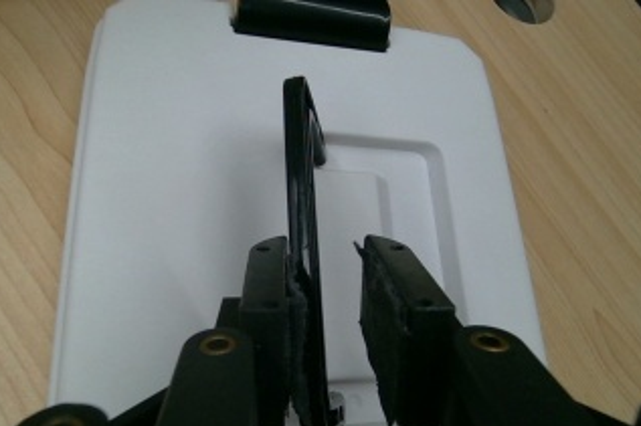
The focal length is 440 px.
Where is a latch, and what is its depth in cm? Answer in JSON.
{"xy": [312, 23], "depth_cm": 18.3}
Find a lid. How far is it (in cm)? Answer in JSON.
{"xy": [164, 202], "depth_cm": 15.4}
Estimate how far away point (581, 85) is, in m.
0.258
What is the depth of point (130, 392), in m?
0.134
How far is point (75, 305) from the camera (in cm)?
13.9
